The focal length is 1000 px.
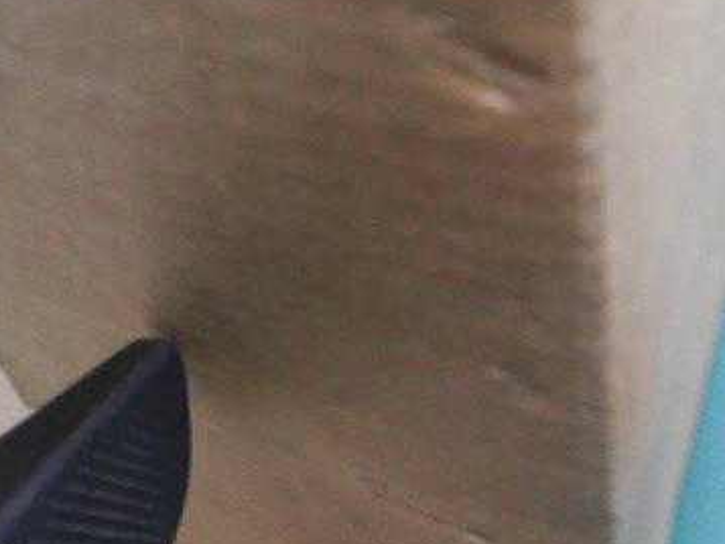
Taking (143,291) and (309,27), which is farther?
(143,291)

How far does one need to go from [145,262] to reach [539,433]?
0.161 ft

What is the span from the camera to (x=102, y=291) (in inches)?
5.29

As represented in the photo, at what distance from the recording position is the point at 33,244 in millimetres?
133

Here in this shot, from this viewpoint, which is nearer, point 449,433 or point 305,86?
point 305,86

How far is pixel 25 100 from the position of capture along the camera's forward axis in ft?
0.337

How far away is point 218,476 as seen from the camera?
0.176 meters

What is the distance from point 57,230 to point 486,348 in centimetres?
5.7

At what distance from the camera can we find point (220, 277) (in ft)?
0.372

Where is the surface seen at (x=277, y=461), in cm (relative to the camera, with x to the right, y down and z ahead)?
(-1.2, 2.8, 15.5)

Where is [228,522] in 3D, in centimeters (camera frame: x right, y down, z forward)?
(-2.4, 4.6, 19.7)

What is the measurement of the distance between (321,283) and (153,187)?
2.0 cm

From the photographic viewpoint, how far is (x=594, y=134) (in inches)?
2.75

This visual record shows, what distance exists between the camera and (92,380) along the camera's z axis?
11.0 centimetres

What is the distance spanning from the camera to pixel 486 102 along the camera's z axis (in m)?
0.071

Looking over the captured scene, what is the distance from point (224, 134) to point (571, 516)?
64mm
